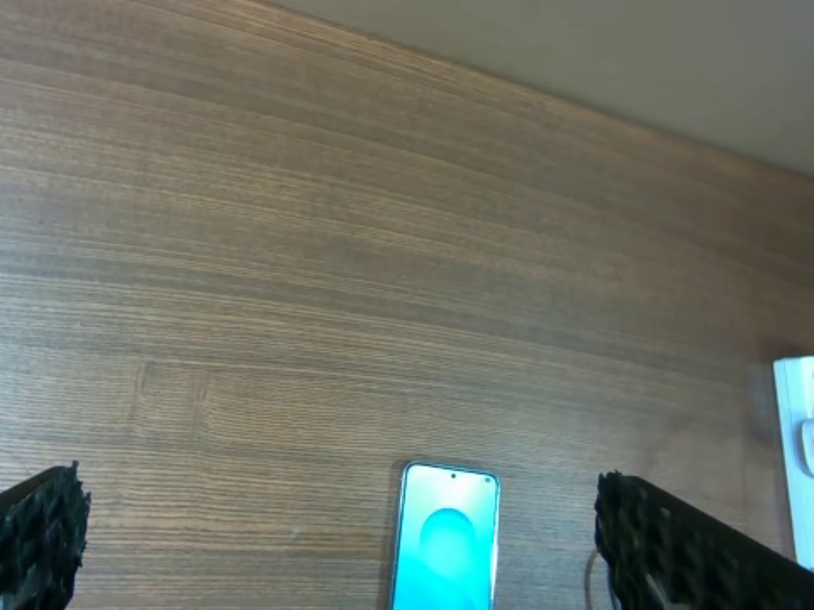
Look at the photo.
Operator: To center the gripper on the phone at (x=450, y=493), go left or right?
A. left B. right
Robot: B
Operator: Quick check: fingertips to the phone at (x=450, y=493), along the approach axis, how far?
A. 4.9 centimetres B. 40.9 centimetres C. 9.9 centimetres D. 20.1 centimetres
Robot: D
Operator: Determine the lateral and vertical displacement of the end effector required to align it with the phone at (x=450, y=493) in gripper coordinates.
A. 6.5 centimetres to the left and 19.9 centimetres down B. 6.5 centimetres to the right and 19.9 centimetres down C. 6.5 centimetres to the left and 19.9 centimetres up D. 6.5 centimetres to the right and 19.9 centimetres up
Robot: B
